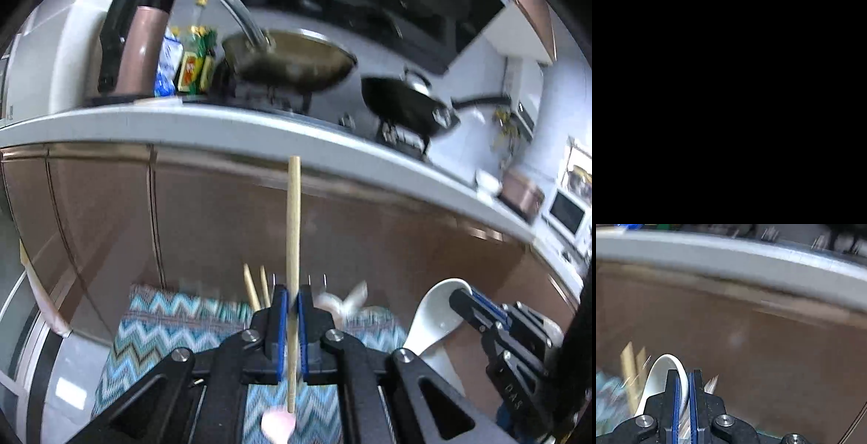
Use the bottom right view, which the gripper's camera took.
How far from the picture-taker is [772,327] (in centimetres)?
33.7

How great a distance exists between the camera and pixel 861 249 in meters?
0.51

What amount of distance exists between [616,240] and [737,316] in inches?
9.66

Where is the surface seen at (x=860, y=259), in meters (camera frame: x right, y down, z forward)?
(0.332, -0.172, 0.481)

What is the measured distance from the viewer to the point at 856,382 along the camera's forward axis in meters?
0.34

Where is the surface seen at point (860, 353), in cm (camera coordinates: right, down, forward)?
(20.8, 3.3, 31.9)

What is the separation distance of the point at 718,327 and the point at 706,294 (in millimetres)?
57

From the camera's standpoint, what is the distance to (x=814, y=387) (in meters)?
0.36

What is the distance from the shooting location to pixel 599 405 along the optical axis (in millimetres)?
400

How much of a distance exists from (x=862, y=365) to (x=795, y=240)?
0.60 m

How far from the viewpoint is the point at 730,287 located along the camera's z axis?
0.33m

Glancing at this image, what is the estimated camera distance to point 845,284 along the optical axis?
27.7 centimetres

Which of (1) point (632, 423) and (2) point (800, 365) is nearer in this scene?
(1) point (632, 423)

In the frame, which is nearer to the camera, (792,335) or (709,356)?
(792,335)

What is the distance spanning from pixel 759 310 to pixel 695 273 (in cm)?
11.1

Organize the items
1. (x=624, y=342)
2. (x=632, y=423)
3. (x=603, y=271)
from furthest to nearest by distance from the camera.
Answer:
1. (x=624, y=342)
2. (x=603, y=271)
3. (x=632, y=423)

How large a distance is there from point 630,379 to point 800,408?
0.972 ft

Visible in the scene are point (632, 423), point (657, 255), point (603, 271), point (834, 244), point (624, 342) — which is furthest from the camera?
point (834, 244)

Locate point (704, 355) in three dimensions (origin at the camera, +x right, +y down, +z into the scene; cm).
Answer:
(-4.7, 3.8, 39.0)

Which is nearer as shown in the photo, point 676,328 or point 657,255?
point 657,255

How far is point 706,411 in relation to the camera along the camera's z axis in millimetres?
93

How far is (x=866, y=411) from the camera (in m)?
0.36

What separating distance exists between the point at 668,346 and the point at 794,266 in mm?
257
